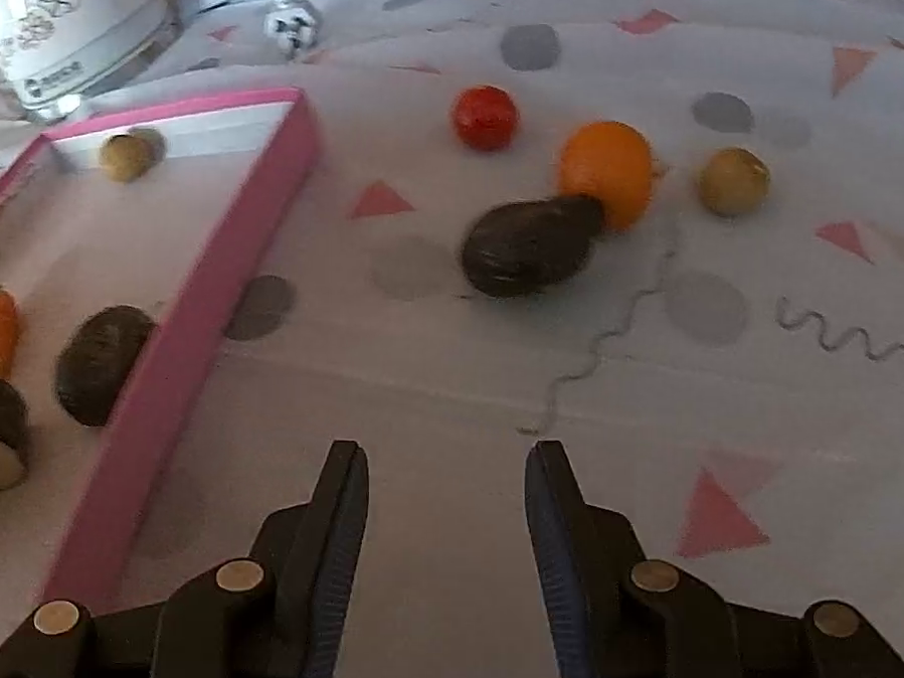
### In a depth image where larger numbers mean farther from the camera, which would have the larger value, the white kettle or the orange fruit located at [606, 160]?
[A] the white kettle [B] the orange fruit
A

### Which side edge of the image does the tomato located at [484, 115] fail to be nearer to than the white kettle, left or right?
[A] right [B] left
B

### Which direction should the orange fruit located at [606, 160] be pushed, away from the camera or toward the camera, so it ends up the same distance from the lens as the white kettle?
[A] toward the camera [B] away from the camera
B

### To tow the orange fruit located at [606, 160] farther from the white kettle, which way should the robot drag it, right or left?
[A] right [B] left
A

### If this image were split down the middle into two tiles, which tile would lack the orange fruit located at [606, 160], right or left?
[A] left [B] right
A

